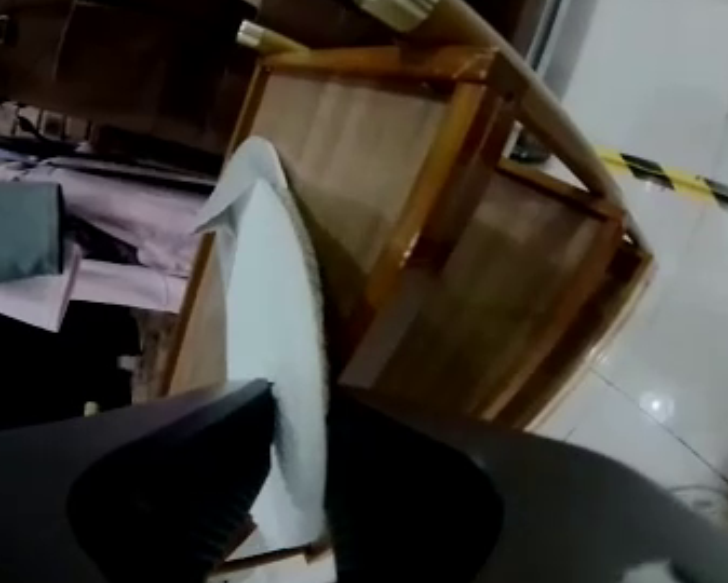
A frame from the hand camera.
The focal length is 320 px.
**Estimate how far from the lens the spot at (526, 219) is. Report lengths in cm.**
approximately 29.5 cm

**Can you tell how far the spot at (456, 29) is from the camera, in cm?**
approximately 8.8 cm

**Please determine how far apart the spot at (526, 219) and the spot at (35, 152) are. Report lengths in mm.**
approximately 709 mm

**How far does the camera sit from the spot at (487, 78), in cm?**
approximately 8.2 cm

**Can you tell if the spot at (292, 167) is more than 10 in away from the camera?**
no

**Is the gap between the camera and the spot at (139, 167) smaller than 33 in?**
yes

